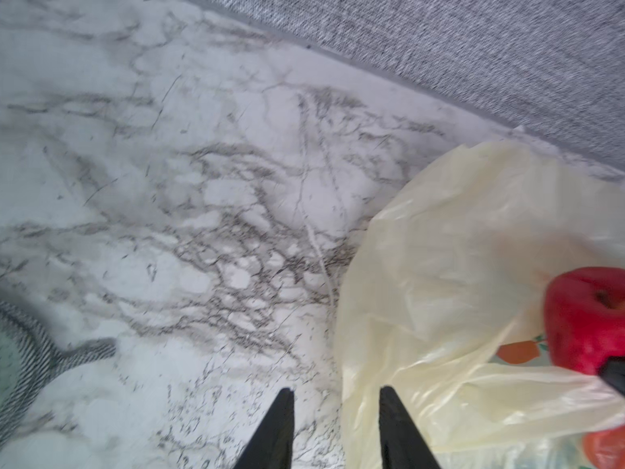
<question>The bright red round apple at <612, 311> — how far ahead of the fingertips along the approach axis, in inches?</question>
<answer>2.9 in</answer>
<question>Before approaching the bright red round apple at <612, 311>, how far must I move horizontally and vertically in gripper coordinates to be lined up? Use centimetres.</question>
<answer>right 17.7 cm; down 2.3 cm</answer>
